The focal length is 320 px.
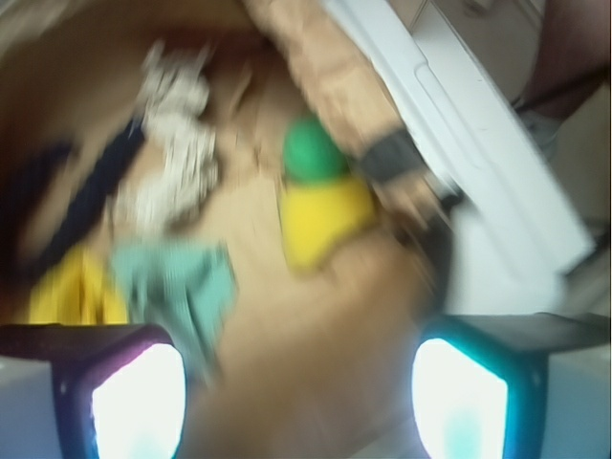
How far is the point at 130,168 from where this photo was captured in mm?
206

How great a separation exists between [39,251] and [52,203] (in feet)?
0.108

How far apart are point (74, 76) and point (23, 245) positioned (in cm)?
12.1

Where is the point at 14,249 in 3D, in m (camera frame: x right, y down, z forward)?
(-0.186, 0.010, 0.198)

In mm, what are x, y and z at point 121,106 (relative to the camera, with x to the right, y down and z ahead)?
(-116, -87, 209)

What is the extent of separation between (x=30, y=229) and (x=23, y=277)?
33 mm

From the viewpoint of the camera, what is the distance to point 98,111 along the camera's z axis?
208 mm

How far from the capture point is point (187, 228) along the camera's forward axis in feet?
0.670

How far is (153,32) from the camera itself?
205 mm

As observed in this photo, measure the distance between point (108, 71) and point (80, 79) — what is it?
20 mm

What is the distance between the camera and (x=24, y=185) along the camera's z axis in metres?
0.202

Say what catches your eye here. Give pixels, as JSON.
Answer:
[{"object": "round green sponge", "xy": [312, 149]}, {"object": "yellow foam wedge", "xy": [321, 217]}]

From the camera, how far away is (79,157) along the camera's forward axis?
205mm

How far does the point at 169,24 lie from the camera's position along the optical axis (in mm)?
204

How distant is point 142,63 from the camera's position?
0.211m
